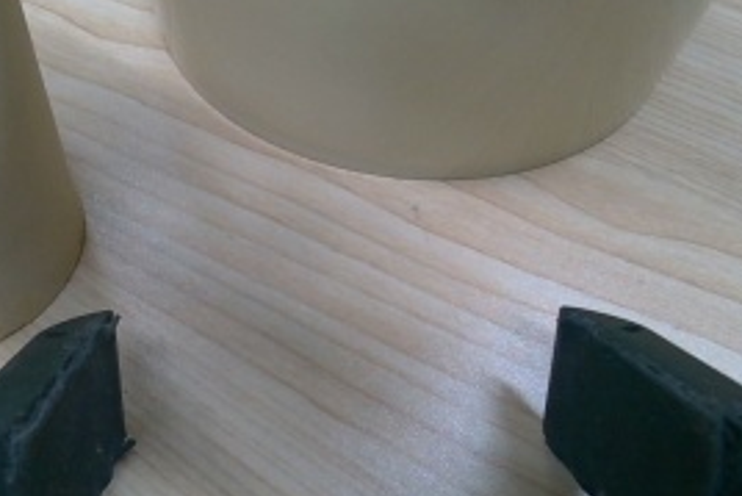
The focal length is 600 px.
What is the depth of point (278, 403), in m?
0.11
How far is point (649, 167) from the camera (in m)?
0.13
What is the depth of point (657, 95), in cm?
14.4
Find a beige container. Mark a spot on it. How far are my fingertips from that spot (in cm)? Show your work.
Where the fingertips would meet: at (331, 336), depth ≈ 11.2 cm
Beige container: at (405, 73), depth ≈ 10.9 cm
Forward = object depth - fingertip depth = 10.9 - 11.2 = -0.3 cm
Right of the fingertips ≈ 1.3 cm
Down from the fingertips ≈ -4.8 cm
Straight-line distance = √(forward² + right² + down²) = √((-0.3)² + 1.3² + (-4.8)²) = 5.0 cm
